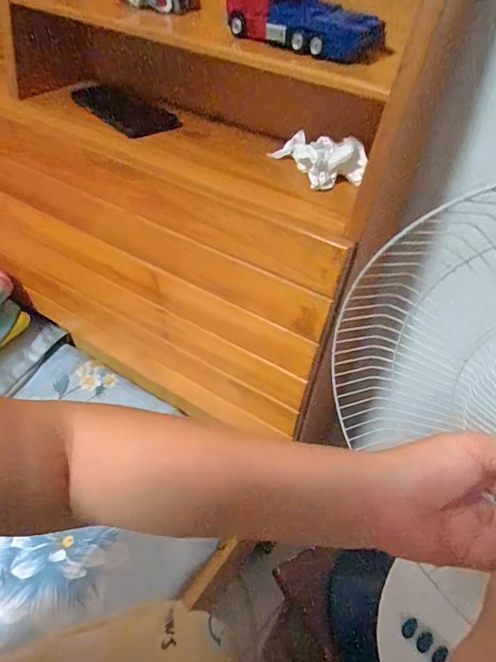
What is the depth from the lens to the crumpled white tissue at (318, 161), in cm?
49.7
